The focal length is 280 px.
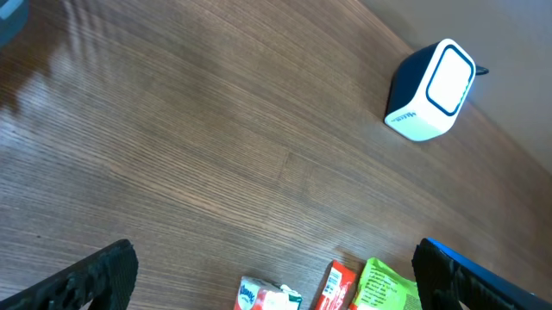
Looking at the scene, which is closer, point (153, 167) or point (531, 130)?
point (153, 167)

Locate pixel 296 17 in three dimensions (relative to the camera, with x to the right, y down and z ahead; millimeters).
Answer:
(26, -182, 366)

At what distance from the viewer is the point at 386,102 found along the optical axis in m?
0.431

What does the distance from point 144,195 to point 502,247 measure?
644 mm

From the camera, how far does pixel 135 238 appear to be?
0.242 meters

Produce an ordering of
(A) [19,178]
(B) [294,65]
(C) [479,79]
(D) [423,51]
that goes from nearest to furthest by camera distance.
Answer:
(A) [19,178], (B) [294,65], (D) [423,51], (C) [479,79]

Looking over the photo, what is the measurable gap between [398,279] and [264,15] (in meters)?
0.373

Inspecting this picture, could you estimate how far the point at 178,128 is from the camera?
0.273 meters

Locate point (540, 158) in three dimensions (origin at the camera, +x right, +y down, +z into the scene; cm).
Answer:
(62.6, 0.5, 65.8)

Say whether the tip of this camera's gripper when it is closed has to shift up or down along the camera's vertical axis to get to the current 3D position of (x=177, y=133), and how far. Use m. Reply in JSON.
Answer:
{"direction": "up", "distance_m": 0.056}

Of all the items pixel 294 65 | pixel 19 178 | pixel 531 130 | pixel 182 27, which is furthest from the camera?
pixel 531 130

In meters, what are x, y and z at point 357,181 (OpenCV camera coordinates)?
(0.109, 0.034, 0.377)

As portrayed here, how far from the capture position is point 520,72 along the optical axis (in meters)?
0.472

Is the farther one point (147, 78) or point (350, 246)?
point (350, 246)

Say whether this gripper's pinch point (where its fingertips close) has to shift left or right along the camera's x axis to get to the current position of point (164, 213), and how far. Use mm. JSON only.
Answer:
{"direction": "left", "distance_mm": 102}

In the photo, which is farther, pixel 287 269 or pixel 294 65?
pixel 294 65

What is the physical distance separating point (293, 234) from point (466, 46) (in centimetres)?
42.3

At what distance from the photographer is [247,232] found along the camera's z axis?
0.293 meters

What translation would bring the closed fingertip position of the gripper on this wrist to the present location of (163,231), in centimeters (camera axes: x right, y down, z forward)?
(-10.2, 3.5, 15.9)

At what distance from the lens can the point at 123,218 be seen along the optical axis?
0.787ft

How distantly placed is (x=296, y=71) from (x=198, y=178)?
182mm

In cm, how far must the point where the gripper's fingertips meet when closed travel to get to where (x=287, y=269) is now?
23.2

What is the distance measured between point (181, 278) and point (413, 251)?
13.05 inches

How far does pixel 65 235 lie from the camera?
0.219m

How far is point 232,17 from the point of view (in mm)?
320

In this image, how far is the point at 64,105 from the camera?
0.758 ft

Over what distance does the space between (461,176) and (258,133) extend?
0.406 metres
